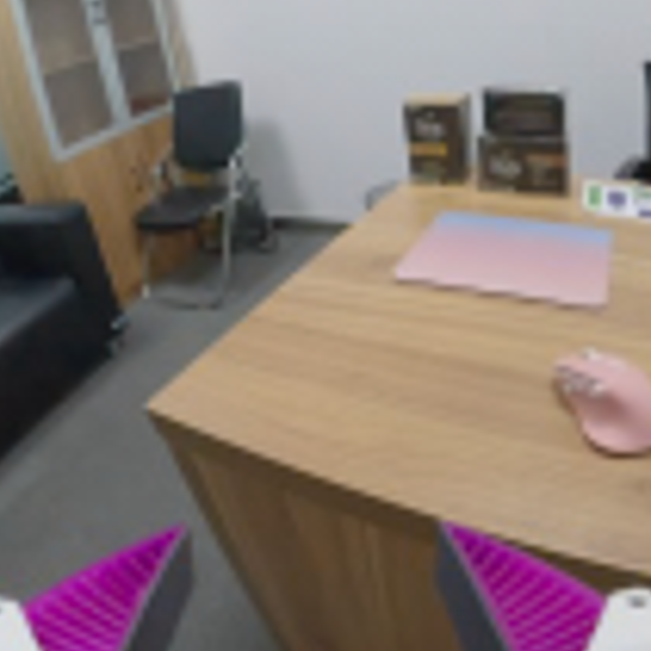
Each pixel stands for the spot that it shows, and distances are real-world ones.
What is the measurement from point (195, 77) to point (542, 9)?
67.51 inches

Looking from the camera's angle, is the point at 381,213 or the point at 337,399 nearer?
the point at 337,399

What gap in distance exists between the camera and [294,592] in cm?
60.9

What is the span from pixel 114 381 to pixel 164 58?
5.146 ft

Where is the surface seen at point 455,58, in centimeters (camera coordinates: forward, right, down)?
(187.1, 51.2, -102.2)

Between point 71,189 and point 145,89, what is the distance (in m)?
0.65

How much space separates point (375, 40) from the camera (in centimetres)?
198.7

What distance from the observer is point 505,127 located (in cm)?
79.5

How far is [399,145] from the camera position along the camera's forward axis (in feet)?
7.22

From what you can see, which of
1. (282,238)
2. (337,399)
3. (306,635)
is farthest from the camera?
(282,238)

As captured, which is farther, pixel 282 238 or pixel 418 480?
pixel 282 238

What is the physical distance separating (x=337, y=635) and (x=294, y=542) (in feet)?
0.73

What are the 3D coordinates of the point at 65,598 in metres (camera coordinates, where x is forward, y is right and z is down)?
(0.101, -0.058, 0.062)

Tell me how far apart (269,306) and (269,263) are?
5.969 feet

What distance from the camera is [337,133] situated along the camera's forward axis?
2.31 m

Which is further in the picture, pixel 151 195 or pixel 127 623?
pixel 151 195

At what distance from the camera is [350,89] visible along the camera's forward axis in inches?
85.36

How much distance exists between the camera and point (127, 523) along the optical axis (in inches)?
50.79

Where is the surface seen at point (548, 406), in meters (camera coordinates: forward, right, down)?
(0.437, 0.193, 0.069)

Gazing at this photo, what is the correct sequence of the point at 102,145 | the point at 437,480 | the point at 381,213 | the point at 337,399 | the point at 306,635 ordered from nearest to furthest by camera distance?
the point at 437,480
the point at 337,399
the point at 306,635
the point at 381,213
the point at 102,145

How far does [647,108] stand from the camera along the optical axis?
1.28 metres

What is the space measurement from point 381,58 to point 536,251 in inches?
66.10

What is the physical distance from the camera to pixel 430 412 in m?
0.46
